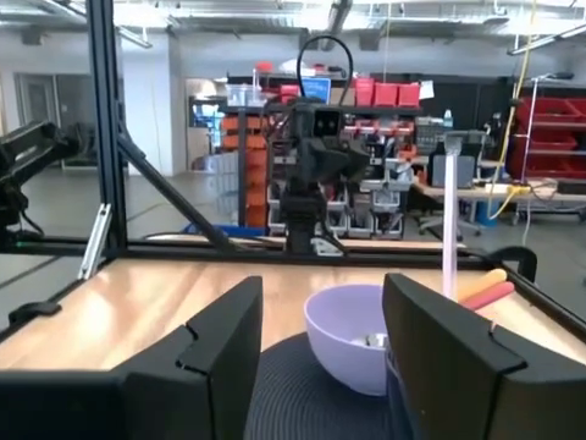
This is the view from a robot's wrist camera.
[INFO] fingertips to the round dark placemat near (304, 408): 306 mm.
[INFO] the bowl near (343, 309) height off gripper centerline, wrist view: Down 205 mm.
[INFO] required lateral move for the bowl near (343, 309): Right.
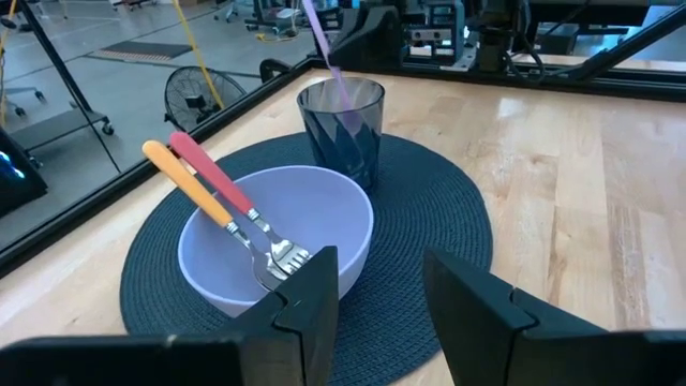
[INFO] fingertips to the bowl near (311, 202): 212 mm.
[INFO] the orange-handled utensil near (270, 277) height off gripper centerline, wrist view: Down 96 mm.
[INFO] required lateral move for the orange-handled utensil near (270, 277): Left.
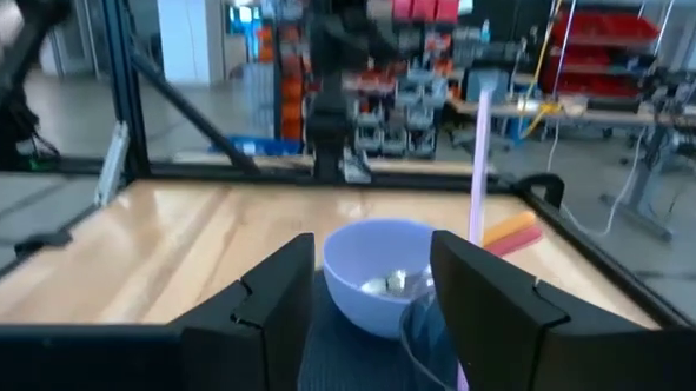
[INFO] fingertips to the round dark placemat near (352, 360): 271 mm.
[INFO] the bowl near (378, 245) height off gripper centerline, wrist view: Down 166 mm.
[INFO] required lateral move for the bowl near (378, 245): Right.
